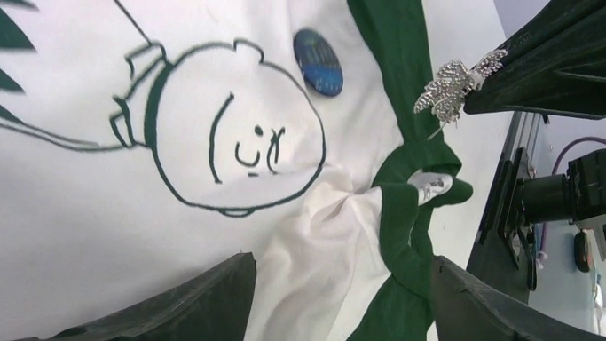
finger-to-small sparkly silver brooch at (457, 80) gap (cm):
9.1
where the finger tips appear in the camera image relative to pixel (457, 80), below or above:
below
